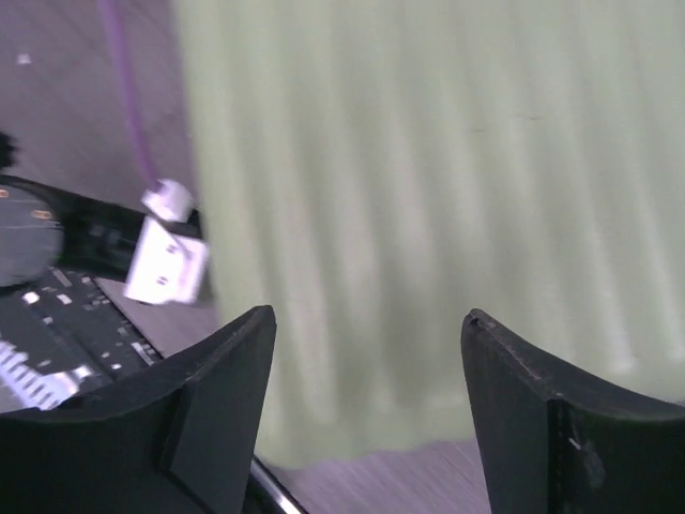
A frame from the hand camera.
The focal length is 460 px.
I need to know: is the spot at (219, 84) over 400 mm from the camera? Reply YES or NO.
NO.

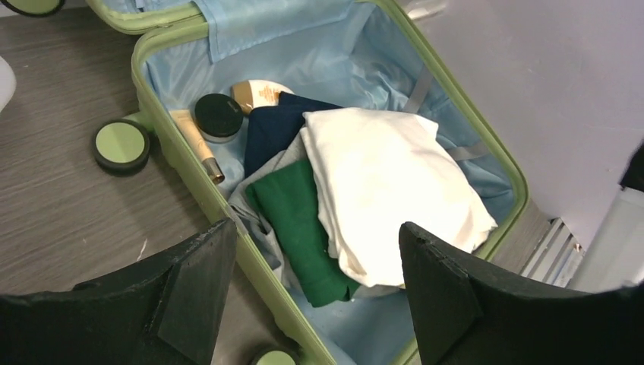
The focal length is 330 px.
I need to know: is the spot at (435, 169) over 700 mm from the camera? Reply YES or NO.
NO.

